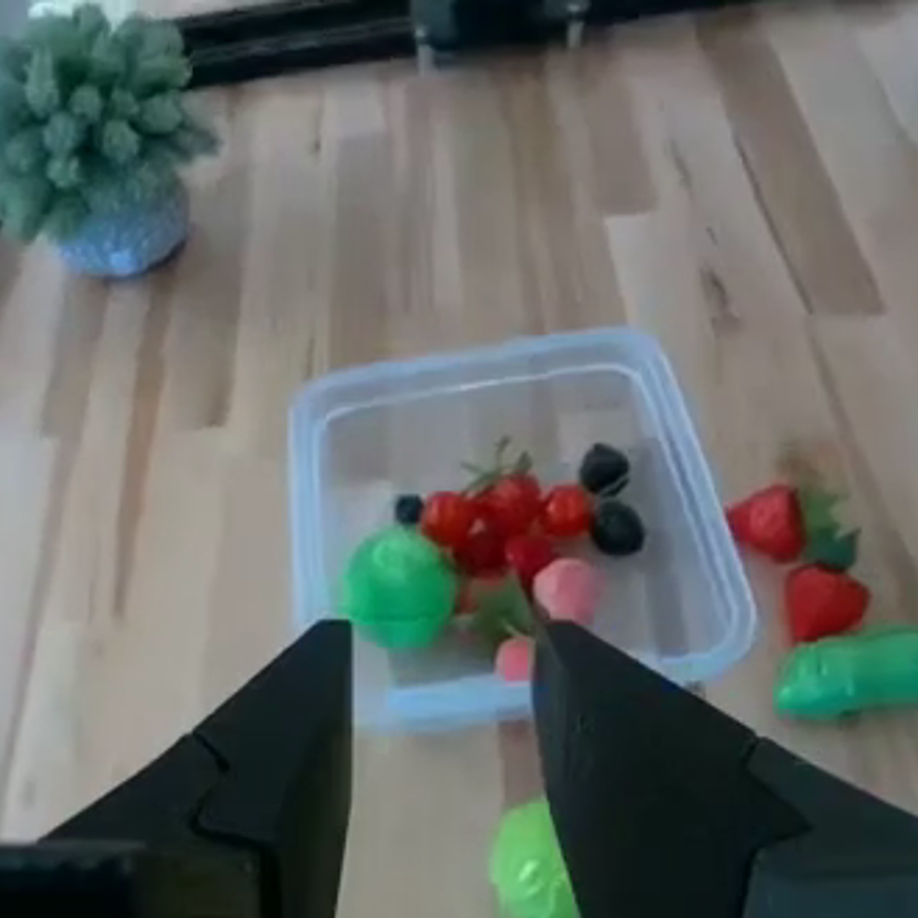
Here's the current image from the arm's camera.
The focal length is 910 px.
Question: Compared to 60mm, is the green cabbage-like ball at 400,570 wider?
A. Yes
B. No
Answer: B

